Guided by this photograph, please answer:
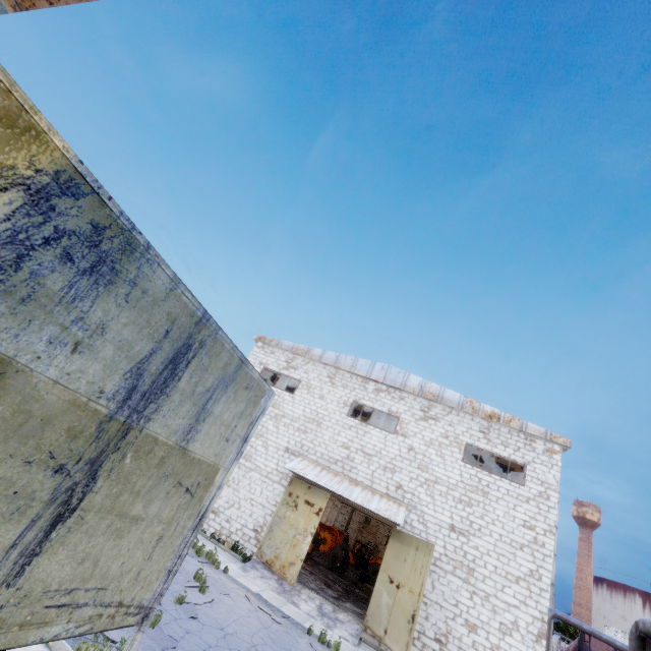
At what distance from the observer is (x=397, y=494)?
16.2 meters

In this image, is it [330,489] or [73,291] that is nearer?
[73,291]

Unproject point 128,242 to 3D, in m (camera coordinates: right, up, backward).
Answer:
(-0.94, 0.39, -1.55)

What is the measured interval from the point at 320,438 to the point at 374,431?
121 inches

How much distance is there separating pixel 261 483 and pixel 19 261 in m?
18.7

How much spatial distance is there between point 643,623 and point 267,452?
16.9m

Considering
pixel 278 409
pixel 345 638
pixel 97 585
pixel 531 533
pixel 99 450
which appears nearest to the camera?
pixel 99 450

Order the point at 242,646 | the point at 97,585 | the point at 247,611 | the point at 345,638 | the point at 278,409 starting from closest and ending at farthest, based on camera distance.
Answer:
the point at 97,585
the point at 242,646
the point at 247,611
the point at 345,638
the point at 278,409

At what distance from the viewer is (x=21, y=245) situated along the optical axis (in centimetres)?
121

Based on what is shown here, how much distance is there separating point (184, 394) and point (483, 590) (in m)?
17.6

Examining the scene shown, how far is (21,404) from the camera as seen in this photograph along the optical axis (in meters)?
1.31

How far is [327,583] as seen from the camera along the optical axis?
60.8 feet

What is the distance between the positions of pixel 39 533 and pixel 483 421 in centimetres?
1931

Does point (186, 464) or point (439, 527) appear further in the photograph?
point (439, 527)

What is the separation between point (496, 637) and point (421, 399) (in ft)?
33.1

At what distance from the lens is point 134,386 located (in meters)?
1.74

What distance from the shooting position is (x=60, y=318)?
53.9 inches

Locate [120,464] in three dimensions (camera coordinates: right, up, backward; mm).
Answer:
(-1111, -753, -1765)

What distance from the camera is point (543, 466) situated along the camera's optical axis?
628 inches

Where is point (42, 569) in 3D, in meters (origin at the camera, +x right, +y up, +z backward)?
(-1.33, -1.14, -1.52)

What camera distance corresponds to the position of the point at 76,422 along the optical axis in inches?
59.7

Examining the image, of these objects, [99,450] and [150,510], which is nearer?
[99,450]

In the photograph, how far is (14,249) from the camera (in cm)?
119
